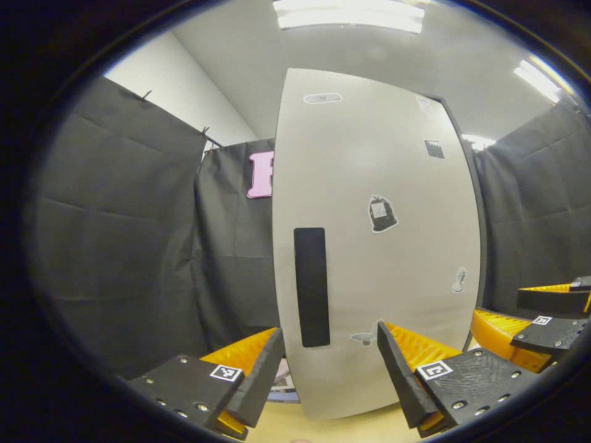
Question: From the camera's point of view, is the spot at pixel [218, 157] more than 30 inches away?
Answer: Yep.

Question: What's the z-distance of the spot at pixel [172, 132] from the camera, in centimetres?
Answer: 89.0 centimetres.

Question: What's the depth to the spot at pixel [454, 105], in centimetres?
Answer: 139.2 centimetres.

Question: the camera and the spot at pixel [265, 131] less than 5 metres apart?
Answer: Yep.

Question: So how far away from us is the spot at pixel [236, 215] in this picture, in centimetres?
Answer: 102.6 centimetres.

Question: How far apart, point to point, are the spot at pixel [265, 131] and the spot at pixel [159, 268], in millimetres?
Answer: 2777 millimetres.

